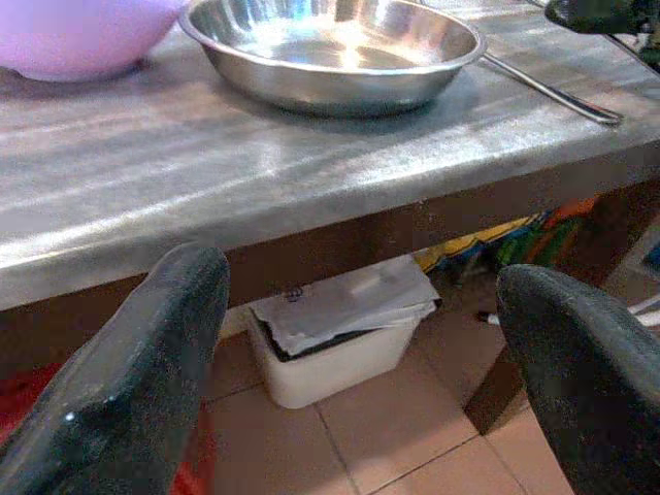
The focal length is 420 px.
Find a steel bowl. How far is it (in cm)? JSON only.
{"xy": [328, 57], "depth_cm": 25.3}
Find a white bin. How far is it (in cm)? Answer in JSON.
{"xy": [324, 381], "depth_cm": 81.1}
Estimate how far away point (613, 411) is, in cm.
6.2
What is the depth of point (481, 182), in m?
0.199
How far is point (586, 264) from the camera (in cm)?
51.4
